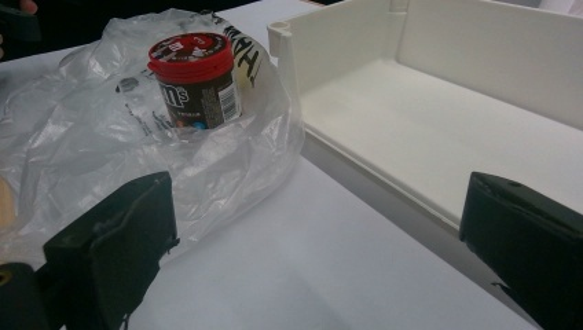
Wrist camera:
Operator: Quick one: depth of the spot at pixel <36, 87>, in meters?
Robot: Roughly 0.283 m from the viewpoint.
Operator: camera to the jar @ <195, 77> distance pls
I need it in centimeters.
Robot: Roughly 22.3 cm.
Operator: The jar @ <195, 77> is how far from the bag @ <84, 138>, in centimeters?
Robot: ~9.4 cm
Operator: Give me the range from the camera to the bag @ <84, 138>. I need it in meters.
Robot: Estimated at 0.221 m.
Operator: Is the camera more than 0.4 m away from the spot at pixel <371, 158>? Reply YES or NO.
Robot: NO.
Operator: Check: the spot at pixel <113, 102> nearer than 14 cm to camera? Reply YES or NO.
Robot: NO.
